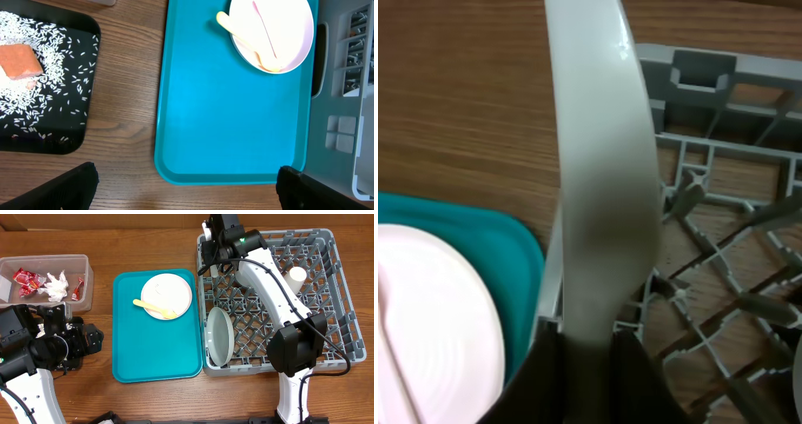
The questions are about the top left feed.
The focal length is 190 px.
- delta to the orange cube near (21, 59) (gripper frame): Left 0.21 m, up 0.02 m and forward 0.17 m.
